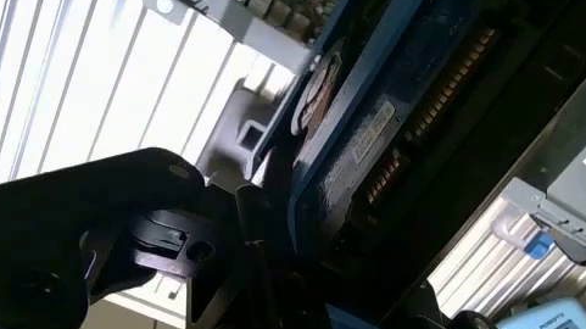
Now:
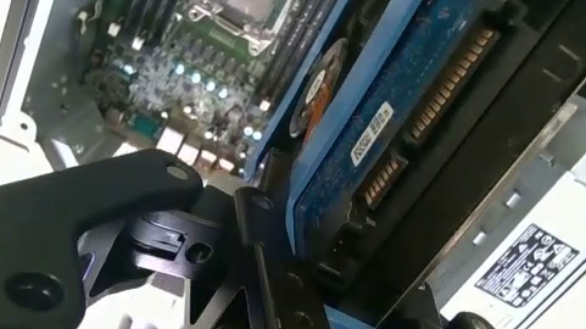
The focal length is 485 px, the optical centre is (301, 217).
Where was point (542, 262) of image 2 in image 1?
out of view
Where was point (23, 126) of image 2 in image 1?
out of view
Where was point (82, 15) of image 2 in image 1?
out of view
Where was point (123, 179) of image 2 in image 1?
on the gripper
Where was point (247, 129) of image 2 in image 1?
out of view
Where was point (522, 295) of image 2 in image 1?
out of view
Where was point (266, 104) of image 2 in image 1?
out of view
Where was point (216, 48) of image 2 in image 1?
out of view
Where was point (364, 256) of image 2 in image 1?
moved
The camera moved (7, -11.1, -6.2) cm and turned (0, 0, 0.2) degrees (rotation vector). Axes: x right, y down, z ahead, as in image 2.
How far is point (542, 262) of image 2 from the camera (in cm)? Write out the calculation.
In image 1: out of view, so can't triangulate
Estimated depth ≈ 35.8 cm
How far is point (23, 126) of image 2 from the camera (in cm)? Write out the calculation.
In image 1: out of view, so can't triangulate
Estimated depth ≈ 29.6 cm
